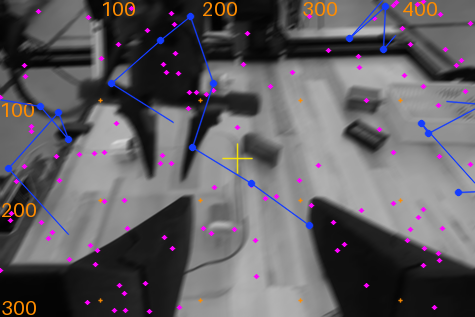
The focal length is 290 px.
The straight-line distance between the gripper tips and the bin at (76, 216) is 37.5 centimetres.
